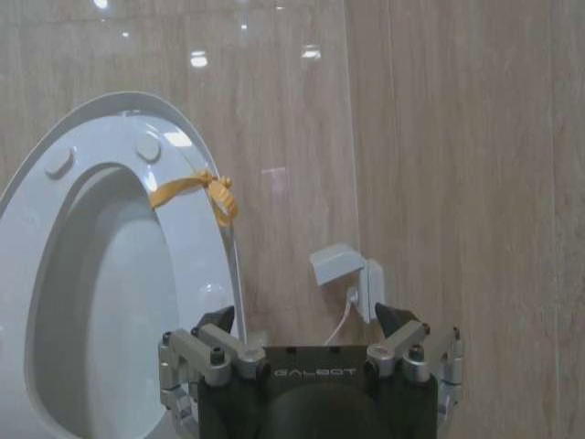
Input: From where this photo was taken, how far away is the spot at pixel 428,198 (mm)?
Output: Approximately 493 millimetres.
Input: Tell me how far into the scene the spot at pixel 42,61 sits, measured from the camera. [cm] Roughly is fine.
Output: Roughly 70 centimetres.
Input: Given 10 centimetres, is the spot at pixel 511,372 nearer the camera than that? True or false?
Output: False
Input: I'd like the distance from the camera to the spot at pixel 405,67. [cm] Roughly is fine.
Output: Around 54 centimetres.
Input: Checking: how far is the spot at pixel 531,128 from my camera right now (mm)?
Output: The spot at pixel 531,128 sits about 294 millimetres away.
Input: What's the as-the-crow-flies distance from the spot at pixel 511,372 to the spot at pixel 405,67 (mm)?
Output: About 404 millimetres apart.
